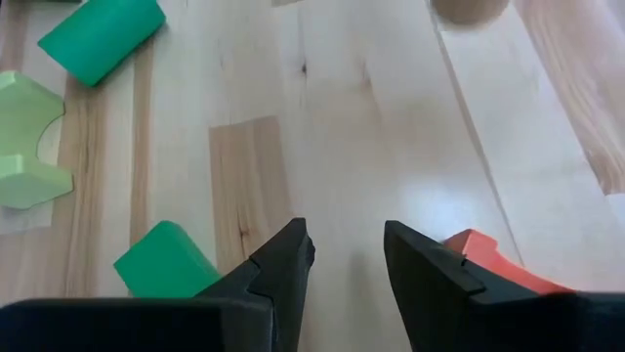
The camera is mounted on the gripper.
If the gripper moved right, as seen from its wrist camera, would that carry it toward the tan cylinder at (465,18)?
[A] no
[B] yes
[B]
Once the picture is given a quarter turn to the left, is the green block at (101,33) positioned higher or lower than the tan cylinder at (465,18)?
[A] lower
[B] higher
[A]
